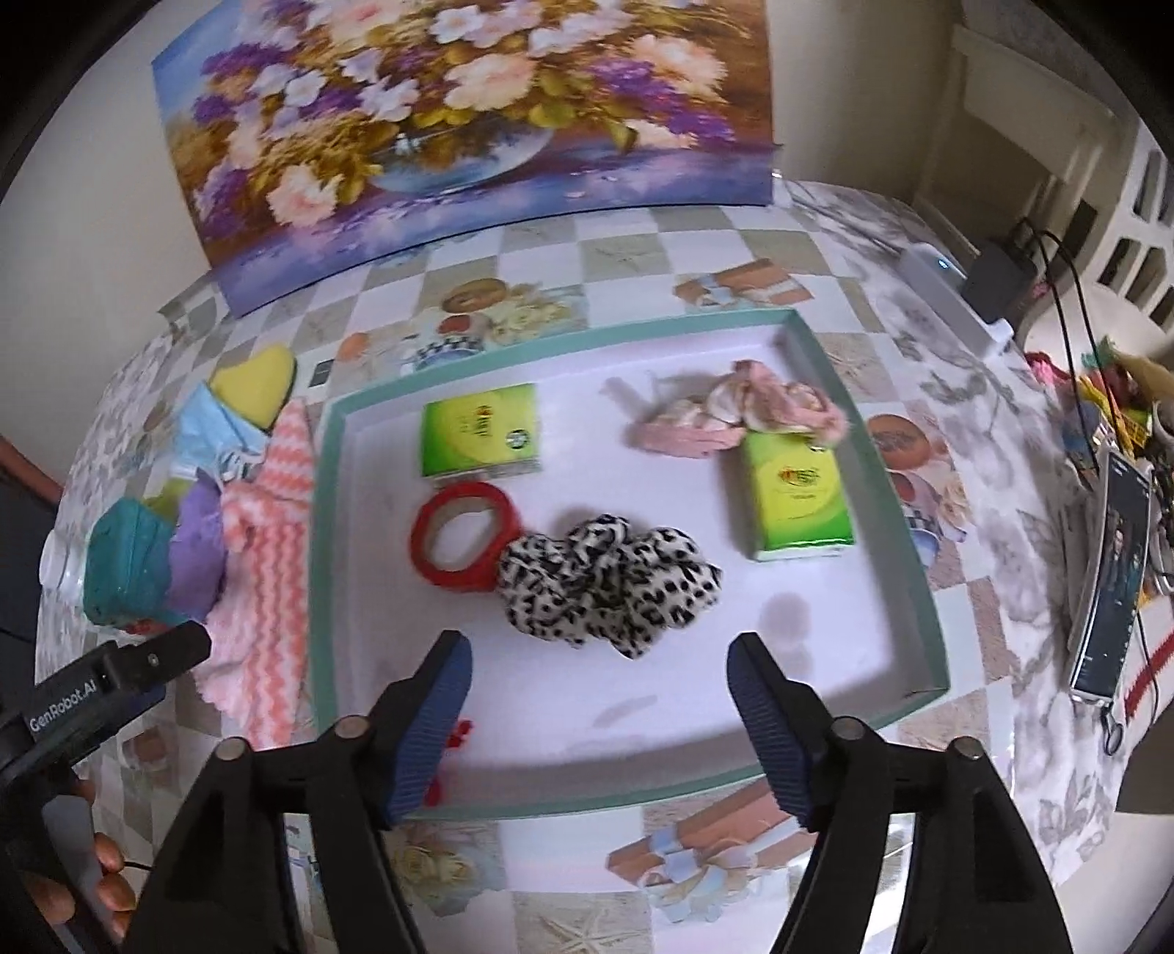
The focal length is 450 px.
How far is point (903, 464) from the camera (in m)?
0.22
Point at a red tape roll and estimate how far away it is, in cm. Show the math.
Pixel: (458, 498)
Endpoints: (438, 586), (489, 484)
Apparent span = sqrt((489 - 438)^2 + (586 - 484)^2) = 114 px
Actual span ≈ 5.6 cm
Distance from the camera = focal length * actual span / apparent span = 450 * 5.6 / 114 = 22.1 cm
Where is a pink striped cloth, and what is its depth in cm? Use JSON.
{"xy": [250, 677], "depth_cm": 19.2}
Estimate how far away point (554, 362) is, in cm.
25.3
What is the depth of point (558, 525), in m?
0.22
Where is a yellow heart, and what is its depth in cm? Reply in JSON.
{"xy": [254, 389], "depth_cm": 26.1}
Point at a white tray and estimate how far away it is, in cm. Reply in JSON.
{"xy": [577, 730], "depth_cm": 18.6}
